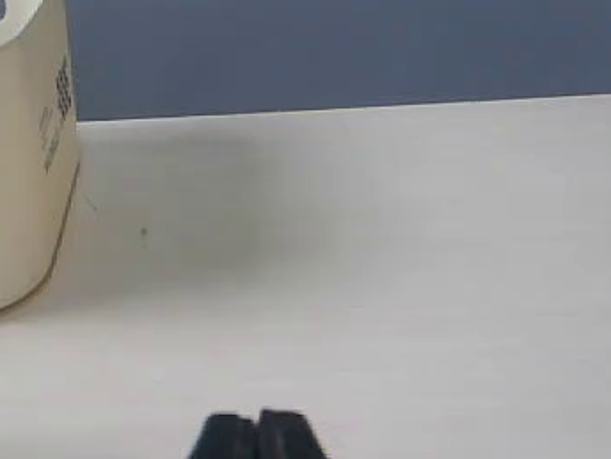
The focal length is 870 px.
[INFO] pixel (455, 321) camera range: 0.445 m.
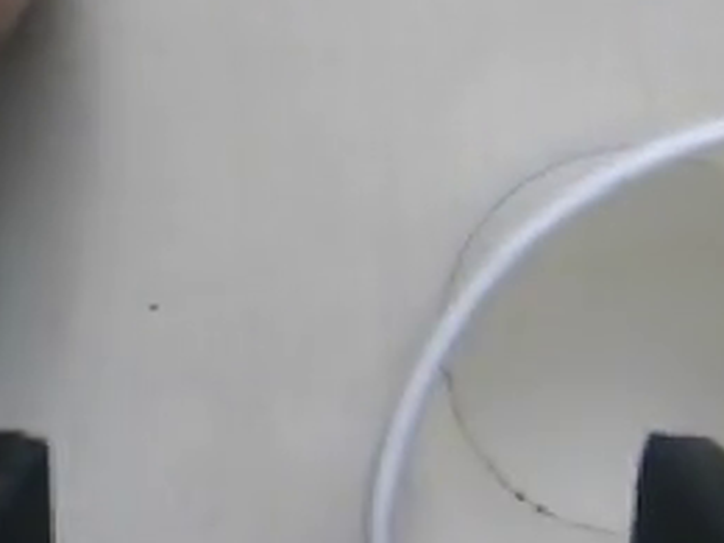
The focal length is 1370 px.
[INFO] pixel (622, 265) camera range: 0.188 m.
